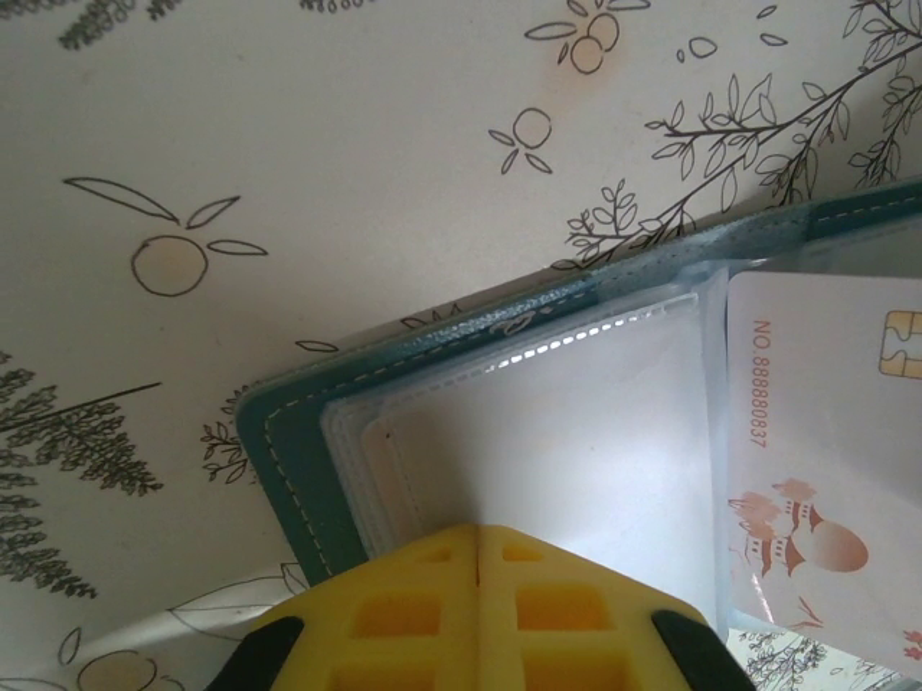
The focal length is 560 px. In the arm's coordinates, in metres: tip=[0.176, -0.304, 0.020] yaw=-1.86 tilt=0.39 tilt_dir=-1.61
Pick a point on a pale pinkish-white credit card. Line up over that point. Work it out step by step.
Pale pinkish-white credit card: pixel (824, 349)
Spot straight below the gripper: (459, 522)
Error right in the image: about 0.053 m
Error up in the image: about 0.033 m
Image right, in the arm's axes = (cos(yaw), sin(yaw)) = (cos(-1.86), sin(-1.86)) = (-0.285, -0.958)
Image up, in the arm's axes = (-sin(yaw), cos(yaw)) = (0.958, -0.285)
Move = error right * image right + error up * image up = 0.053 * (-0.285, -0.958) + 0.033 * (0.958, -0.285) = (0.017, -0.060) m
Goal = tip + move = (0.176, -0.304) + (0.017, -0.060) = (0.193, -0.364) m
Distance to move = sqrt(0.017^2 + (-0.060)^2) = 0.062 m
Lined up already (within 0.02 m)? 0.062 >= 0.02, so no
